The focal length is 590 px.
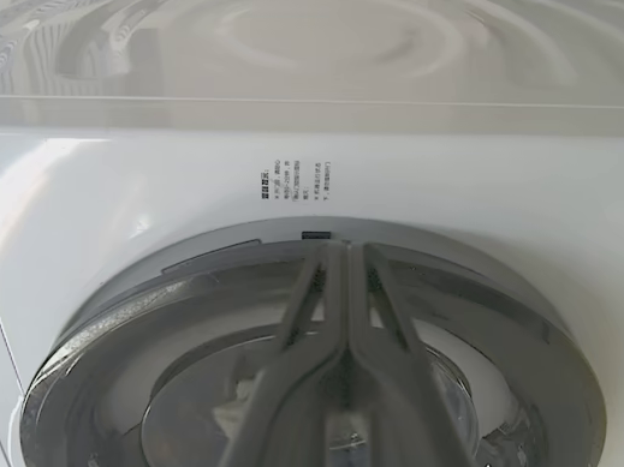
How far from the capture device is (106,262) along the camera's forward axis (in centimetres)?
40.7

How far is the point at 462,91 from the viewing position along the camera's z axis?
399mm

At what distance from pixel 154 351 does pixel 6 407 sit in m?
0.176

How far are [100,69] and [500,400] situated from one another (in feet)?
1.273

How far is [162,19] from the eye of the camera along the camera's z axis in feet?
1.706

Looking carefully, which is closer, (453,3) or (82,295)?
(82,295)

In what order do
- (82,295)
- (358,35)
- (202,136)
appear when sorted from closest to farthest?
(202,136) < (82,295) < (358,35)

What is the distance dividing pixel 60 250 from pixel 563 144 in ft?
1.097

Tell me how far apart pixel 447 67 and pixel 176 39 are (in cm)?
22.5

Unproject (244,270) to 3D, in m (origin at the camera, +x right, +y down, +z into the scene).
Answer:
(-0.040, 0.022, 0.361)

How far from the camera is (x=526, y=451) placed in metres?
0.472

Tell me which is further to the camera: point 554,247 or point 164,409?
point 164,409

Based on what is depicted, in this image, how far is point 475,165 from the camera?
0.358 metres

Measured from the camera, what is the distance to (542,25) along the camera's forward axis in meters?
0.535

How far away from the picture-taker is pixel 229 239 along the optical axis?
0.380 m

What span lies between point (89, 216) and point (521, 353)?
0.297 metres

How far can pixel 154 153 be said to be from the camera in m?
0.357

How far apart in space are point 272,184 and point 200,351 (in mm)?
145

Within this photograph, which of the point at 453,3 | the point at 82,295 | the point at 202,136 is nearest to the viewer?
the point at 202,136

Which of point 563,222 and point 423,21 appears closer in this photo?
point 563,222

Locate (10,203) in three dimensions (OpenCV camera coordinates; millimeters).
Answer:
(-195, -20, 382)

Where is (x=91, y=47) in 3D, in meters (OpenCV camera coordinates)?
(-0.177, -0.151, 0.461)

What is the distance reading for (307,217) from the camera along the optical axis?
37.9cm
